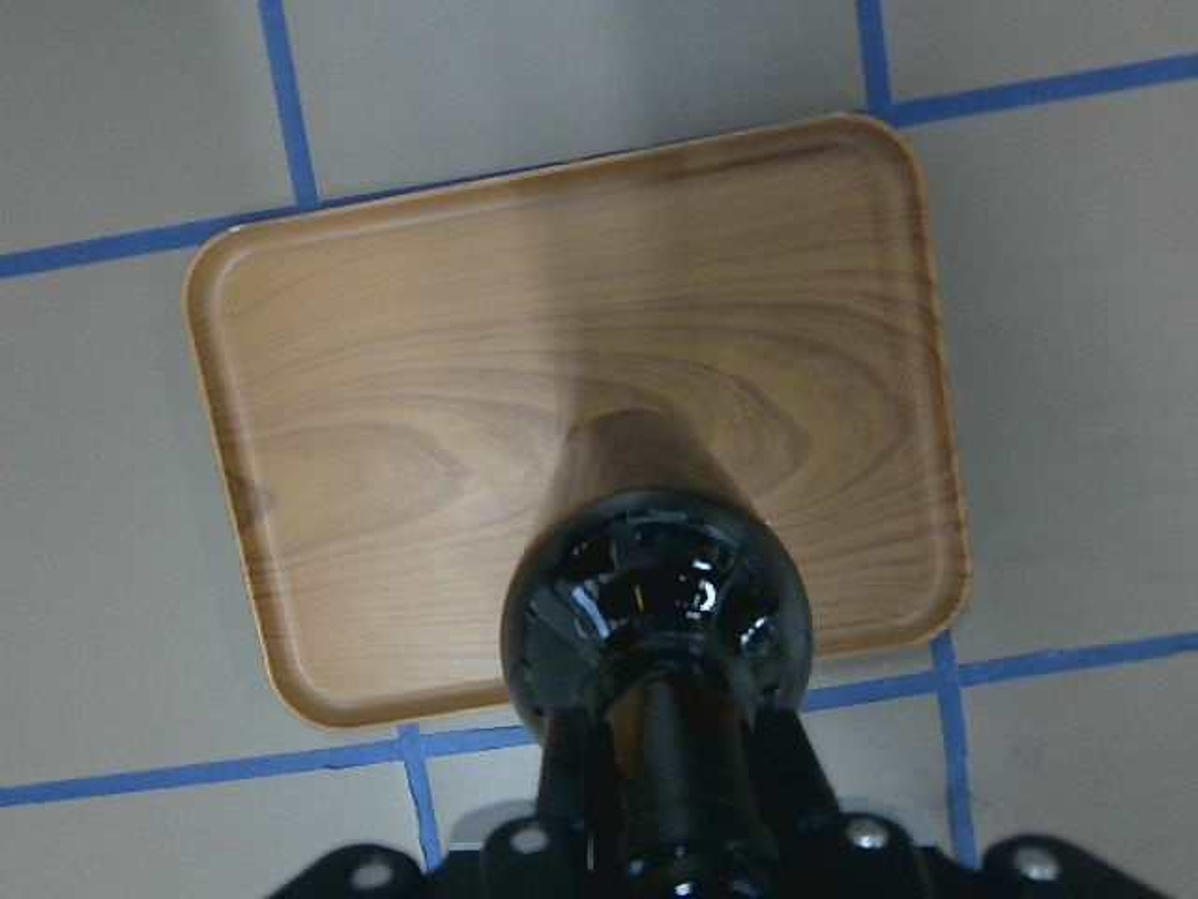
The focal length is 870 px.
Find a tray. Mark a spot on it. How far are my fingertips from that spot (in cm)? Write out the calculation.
Where the fingertips would meet: at (671, 763), depth ≈ 16.0 cm
Tray: at (405, 351), depth ≈ 37.2 cm
Forward = object depth − fingertip depth = 37.2 − 16.0 = 21.2 cm
Right of the fingertips ≈ -9.9 cm
Down from the fingertips ≈ -10.0 cm
Straight-line distance = √(forward² + right² + down²) = √(21.2² + (-9.9)² + (-10.0)²) = 25.4 cm
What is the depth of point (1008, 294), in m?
0.363
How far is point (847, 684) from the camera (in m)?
0.387
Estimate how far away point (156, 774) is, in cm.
40.5
